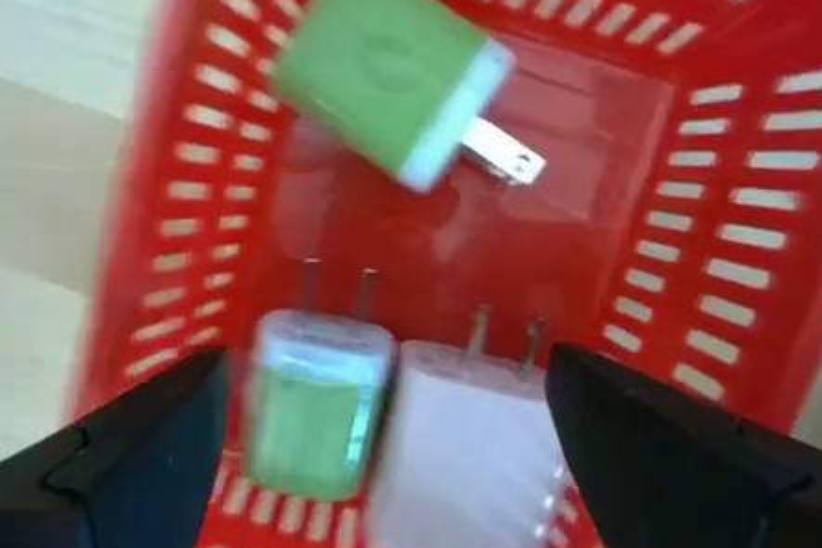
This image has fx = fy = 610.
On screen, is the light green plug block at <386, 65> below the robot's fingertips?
No.
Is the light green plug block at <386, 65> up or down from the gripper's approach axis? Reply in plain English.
Move up.
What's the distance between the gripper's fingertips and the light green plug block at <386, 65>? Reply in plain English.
My estimate: 0.056 m.
